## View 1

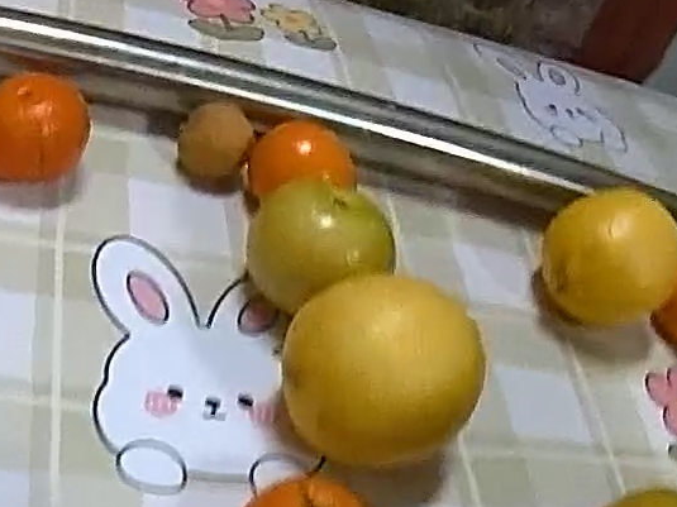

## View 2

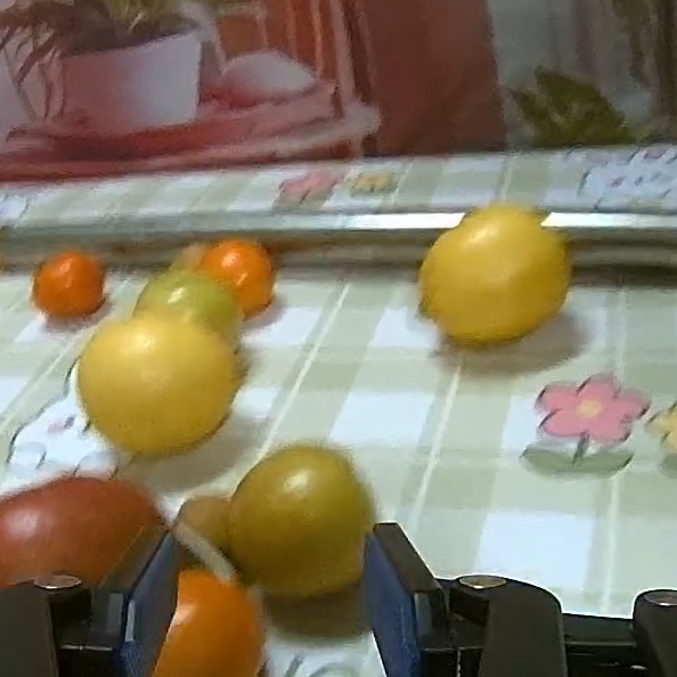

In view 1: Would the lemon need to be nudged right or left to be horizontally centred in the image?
left
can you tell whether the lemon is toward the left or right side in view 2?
right
